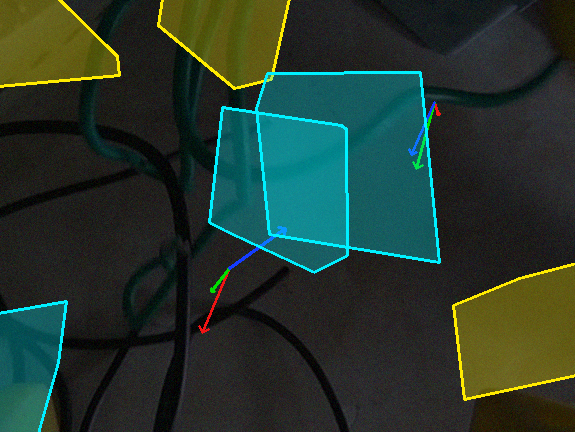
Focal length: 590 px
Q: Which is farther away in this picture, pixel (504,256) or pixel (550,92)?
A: Pixel (550,92).
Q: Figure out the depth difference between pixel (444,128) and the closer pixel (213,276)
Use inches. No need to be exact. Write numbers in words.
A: Three inches.
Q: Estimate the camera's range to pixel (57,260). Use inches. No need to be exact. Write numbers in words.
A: Seven inches.
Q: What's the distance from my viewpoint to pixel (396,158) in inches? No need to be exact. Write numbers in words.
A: Ten inches.
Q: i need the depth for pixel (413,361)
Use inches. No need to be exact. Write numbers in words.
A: Nine inches.
